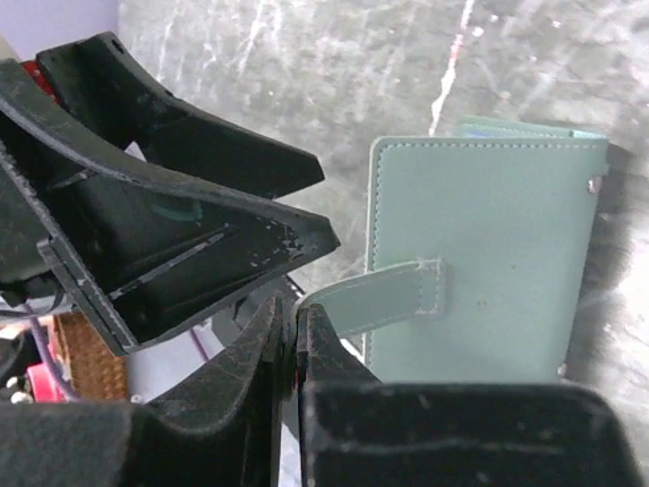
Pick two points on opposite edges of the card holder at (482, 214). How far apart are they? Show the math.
Actual span ≈ 7.6 cm
Opposite edges: (368, 230), (581, 277)
Span in pixels = √((581 − 368)² + (277 − 230)²) = 218 px
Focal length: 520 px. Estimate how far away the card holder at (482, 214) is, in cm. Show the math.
Distance = focal length × actual span ÷ span in pixels = 520 × 7.6 ÷ 218 = 18.1 cm
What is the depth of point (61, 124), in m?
0.151
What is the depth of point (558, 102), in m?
0.201
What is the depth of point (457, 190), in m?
0.170
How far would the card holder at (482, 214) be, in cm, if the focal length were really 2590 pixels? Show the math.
Distance = focal length × actual span ÷ span in pixels = 2590 × 7.6 ÷ 218 = 90.3 cm
